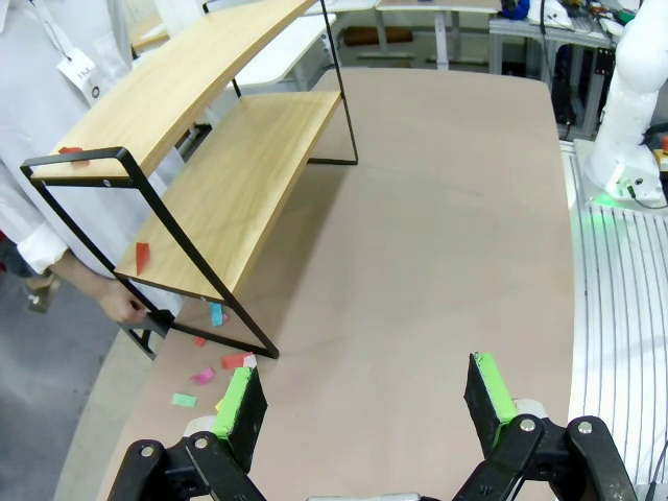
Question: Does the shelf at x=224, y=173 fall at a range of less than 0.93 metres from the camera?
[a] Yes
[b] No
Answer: a

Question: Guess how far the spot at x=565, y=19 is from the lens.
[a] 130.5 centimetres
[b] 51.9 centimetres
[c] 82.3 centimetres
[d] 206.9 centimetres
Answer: a

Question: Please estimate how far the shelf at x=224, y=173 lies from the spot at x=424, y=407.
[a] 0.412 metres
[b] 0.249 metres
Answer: a

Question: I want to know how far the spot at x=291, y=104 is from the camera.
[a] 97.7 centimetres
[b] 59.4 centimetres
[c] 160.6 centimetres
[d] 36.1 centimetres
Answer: b

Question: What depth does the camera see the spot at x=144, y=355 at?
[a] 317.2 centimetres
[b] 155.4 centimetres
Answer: b

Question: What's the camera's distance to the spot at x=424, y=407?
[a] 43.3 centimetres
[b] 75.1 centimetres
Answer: a

